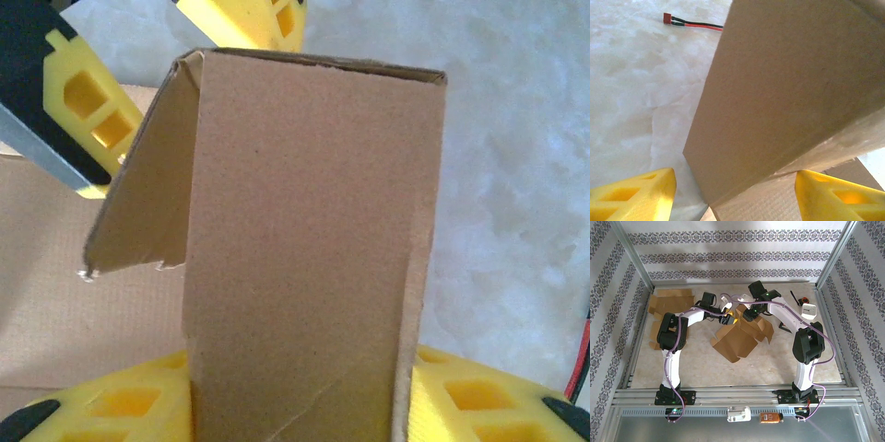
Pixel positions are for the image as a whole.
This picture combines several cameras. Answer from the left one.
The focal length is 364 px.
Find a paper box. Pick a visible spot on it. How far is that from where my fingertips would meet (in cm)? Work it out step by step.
Where the fingertips would meet: pixel (297, 361), depth ≈ 9.3 cm
Paper box: pixel (305, 230), depth ≈ 6.9 cm
Ahead = object depth − fingertip depth = 6.9 − 9.3 = -2.4 cm
Right of the fingertips ≈ 0.1 cm
Down from the fingertips ≈ -3.4 cm
Distance = √(ahead² + right² + down²) = √((-2.4)² + 0.1² + (-3.4)²) = 4.2 cm
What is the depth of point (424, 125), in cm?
7.1
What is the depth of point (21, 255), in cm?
22.0
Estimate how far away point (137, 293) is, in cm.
22.5
